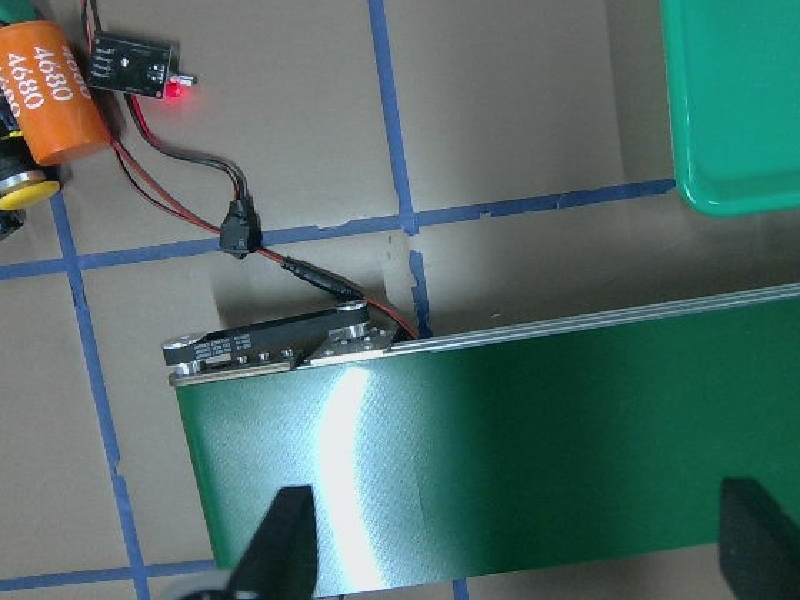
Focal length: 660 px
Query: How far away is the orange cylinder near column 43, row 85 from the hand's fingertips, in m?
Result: 0.407
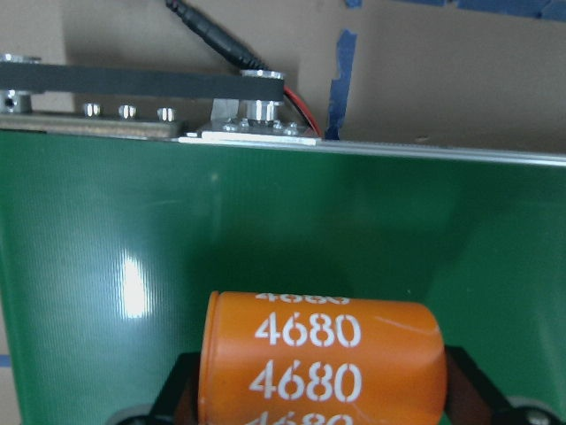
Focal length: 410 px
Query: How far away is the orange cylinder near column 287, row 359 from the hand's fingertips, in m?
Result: 0.044
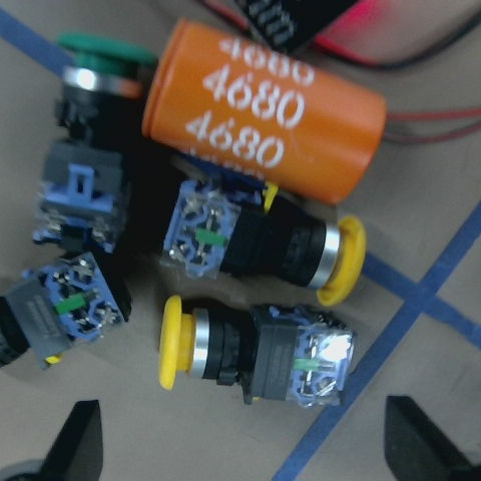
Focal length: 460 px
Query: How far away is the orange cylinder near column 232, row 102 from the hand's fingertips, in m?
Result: 0.104
